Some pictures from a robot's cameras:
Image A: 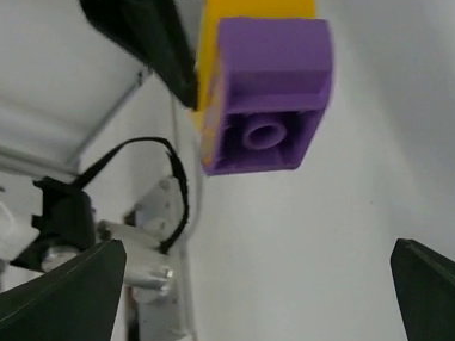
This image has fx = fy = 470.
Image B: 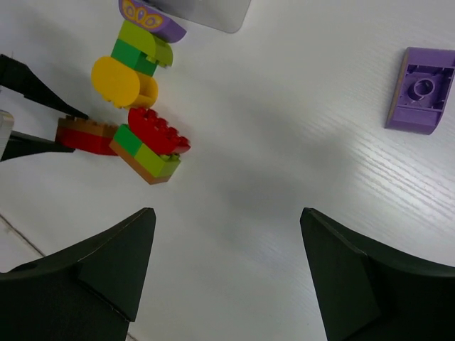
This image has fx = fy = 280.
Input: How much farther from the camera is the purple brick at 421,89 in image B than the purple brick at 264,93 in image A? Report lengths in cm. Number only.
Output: 7.4
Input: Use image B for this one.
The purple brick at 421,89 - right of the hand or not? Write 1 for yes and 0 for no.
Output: 1
